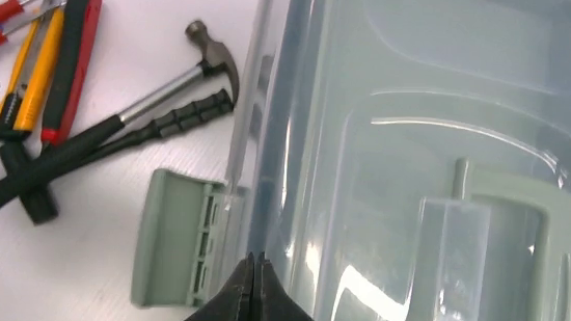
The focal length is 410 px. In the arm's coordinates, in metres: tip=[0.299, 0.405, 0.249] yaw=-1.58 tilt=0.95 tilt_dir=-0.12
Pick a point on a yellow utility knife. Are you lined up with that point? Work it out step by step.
Yellow utility knife: pixel (12, 121)
Where the gripper would land if lowered straight down: (227, 253)
Offset right in the image ≈ -0.182 m
Offset up in the image ≈ 0.115 m
Image right, in the arm's axes = (cos(yaw), sin(yaw)) = (cos(-1.58), sin(-1.58)) = (-0.009, -1.000)
Image up, in the arm's axes = (-sin(yaw), cos(yaw)) = (1.000, -0.009)
Move = offset right × image right + offset up × image up = -0.182 × (-0.009, -1.000) + 0.115 × (1.000, -0.009) = (0.117, 0.181) m
Target = tip + move = (0.299, 0.405) + (0.117, 0.181) = (0.416, 0.586) m
Length of the move = √(0.117² + 0.181²) = 0.216 m
Lined up (within 0.02 m)? 0.216 ≥ 0.02, so no
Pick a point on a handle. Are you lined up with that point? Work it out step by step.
Handle: pixel (84, 3)
Where the gripper would land if lowered straight down: (227, 253)
Offset right in the image ≈ -0.121 m
Offset up in the image ≈ 0.211 m
Image right, in the arm's axes = (cos(yaw), sin(yaw)) = (cos(-1.58), sin(-1.58)) = (-0.009, -1.000)
Image up, in the arm's axes = (-sin(yaw), cos(yaw)) = (1.000, -0.009)
Move = offset right × image right + offset up × image up = -0.121 × (-0.009, -1.000) + 0.211 × (1.000, -0.009) = (0.212, 0.119) m
Target = tip + move = (0.299, 0.405) + (0.212, 0.119) = (0.511, 0.524) m
Length of the move = √(0.212² + 0.119²) = 0.243 m
Lined up (within 0.02 m)? 0.243 ≥ 0.02, so no
